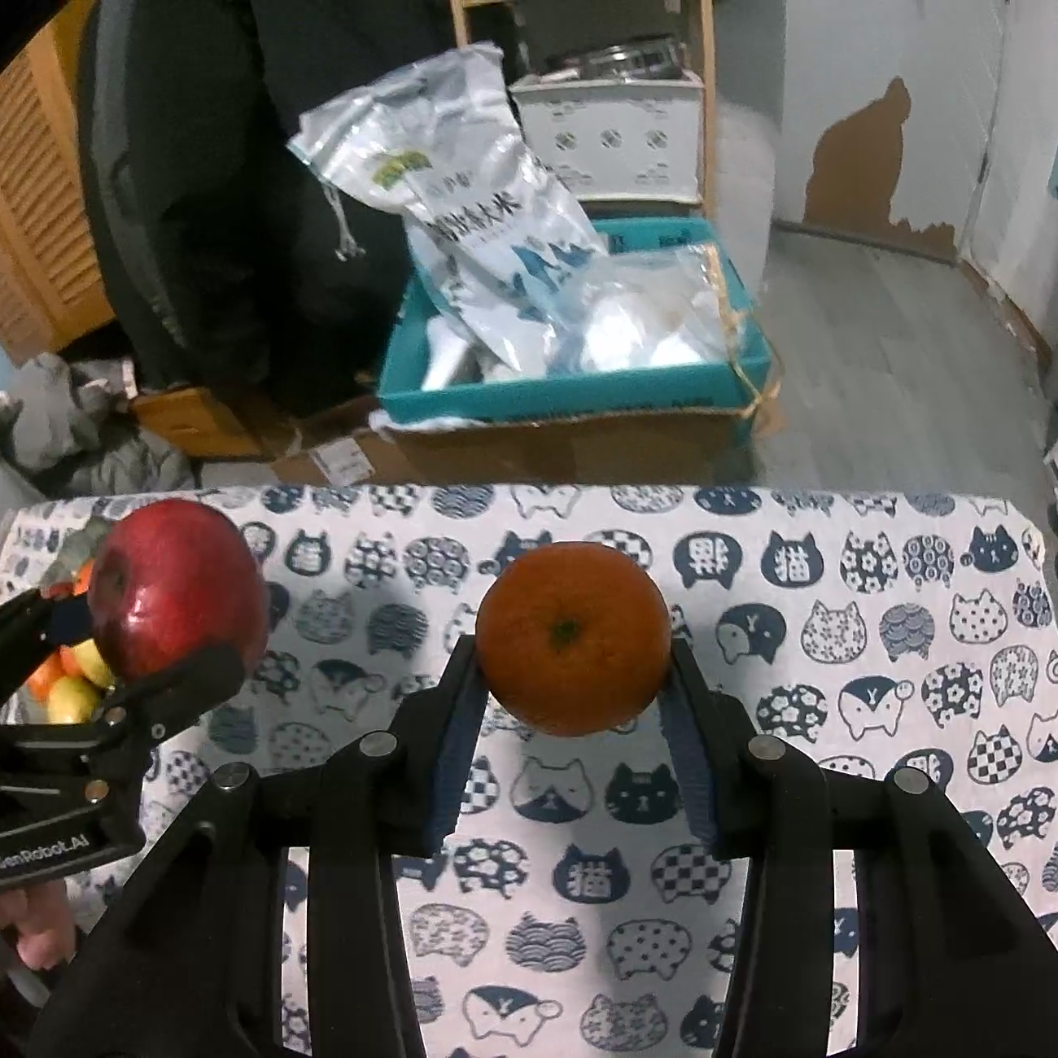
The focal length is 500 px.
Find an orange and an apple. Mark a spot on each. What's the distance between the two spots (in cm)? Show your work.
Orange: pixel (571, 630), depth ≈ 9.6 cm
Apple: pixel (177, 582), depth ≈ 11.5 cm
Offset in the image plane ≈ 11.7 cm
Depth offset = 11.5 - 9.6 = 1.9 cm
Straight-line distance = sqrt(offset in the image plane^2 + depth offset^2) = sqrt(11.7^2 + 1.9^2) = 11.9 cm
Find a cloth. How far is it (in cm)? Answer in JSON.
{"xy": [878, 633], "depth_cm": 25.2}
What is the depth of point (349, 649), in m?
0.282
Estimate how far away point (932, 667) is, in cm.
23.3
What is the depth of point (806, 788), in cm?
6.4
